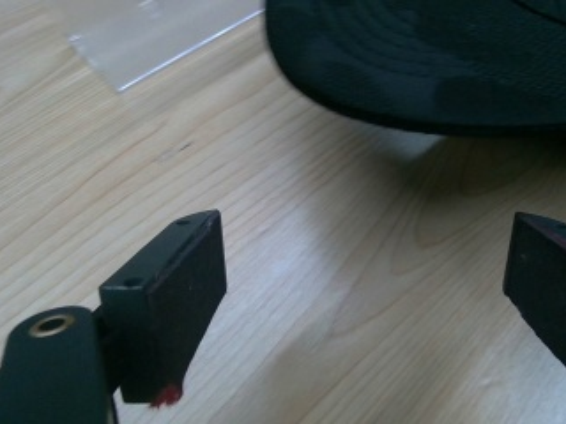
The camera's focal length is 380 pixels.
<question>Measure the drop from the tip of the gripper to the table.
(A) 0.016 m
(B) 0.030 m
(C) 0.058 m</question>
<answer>(B) 0.030 m</answer>
